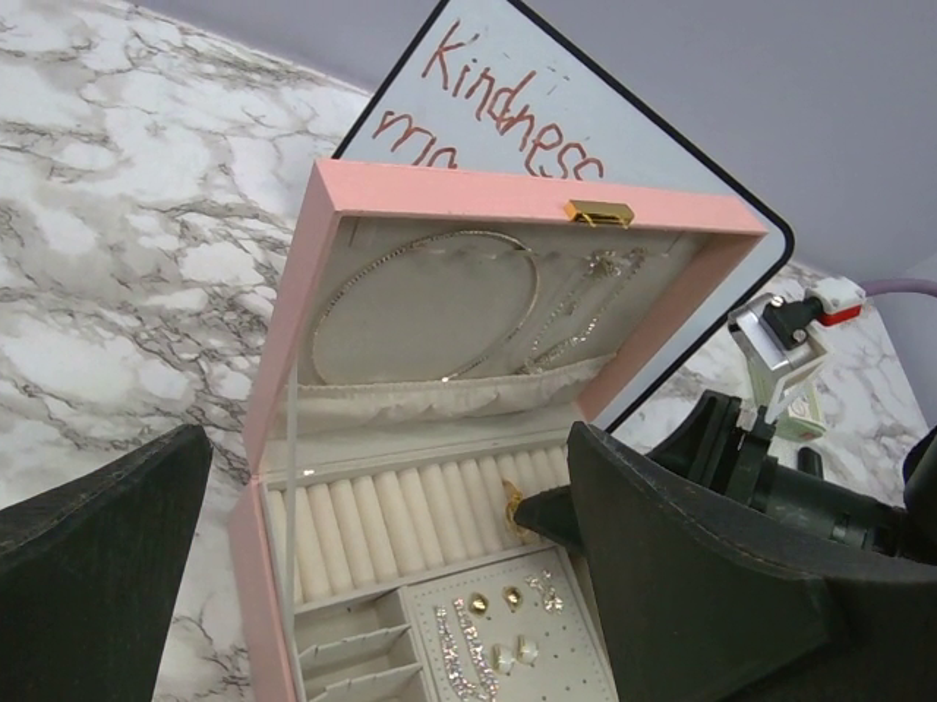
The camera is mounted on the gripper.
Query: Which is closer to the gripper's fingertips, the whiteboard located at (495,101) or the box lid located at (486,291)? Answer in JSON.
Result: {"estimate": "box lid"}
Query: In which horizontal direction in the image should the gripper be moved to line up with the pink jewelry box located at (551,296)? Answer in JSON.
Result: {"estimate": "right"}
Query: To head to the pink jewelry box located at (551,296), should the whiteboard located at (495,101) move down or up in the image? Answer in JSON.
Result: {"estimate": "down"}
